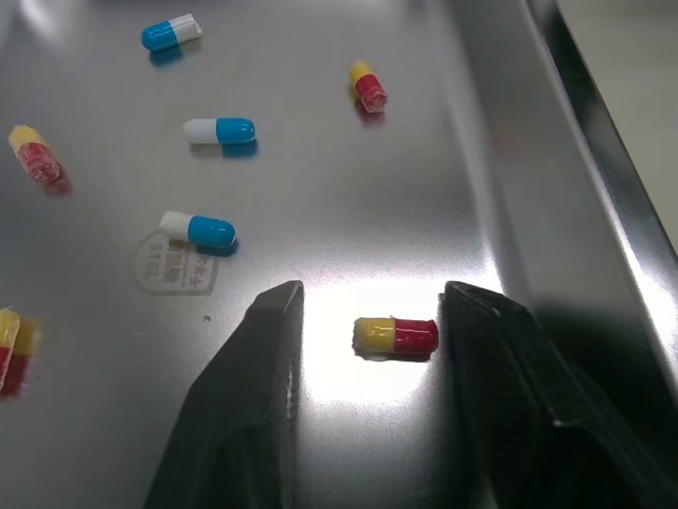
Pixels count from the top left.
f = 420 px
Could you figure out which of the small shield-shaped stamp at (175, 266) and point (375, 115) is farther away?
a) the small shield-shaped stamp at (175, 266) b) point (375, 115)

b) point (375, 115)

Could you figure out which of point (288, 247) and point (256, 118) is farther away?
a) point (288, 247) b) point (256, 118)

b) point (256, 118)

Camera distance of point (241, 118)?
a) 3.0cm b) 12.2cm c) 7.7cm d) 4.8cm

b) 12.2cm

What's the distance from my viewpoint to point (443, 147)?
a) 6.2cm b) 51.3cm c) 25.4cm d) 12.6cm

d) 12.6cm

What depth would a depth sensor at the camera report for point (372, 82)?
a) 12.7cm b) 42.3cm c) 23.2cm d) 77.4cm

a) 12.7cm

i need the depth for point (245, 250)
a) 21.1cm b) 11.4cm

b) 11.4cm

